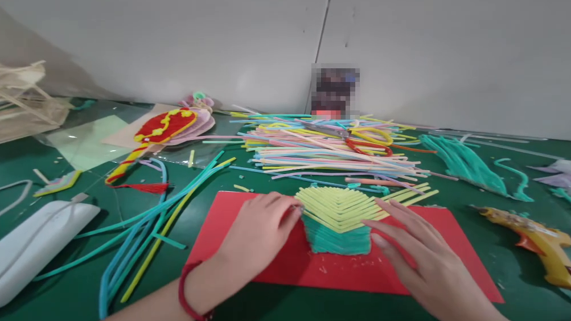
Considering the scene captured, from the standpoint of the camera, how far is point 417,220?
0.20 meters

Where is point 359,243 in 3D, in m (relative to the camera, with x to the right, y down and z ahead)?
(0.105, 0.157, 0.251)

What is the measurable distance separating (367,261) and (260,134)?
32.8cm

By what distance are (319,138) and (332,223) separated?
21.6 centimetres

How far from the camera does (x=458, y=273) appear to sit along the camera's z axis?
6.38 inches

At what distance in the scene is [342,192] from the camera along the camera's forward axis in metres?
0.31

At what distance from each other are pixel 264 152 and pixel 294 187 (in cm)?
11.3

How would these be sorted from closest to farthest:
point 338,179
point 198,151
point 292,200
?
point 292,200 < point 338,179 < point 198,151

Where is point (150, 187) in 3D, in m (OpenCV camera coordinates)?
(-0.242, 0.064, 0.312)

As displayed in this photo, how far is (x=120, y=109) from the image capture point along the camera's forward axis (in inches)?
19.19

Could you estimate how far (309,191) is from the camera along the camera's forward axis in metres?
0.30

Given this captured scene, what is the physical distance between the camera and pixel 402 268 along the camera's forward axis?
17.8 cm

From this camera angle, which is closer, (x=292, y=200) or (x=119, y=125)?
(x=292, y=200)

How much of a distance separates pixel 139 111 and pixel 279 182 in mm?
475

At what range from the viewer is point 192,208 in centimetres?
28.5

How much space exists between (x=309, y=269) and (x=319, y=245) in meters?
0.04

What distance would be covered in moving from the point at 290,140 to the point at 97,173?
381 millimetres

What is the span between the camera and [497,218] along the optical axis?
0.29 m

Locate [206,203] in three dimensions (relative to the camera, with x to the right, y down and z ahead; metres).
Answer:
(-0.130, 0.094, 0.290)

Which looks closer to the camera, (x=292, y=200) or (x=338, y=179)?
(x=292, y=200)

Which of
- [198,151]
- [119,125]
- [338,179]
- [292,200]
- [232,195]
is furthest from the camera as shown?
[119,125]

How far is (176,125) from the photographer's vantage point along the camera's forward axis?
384 millimetres
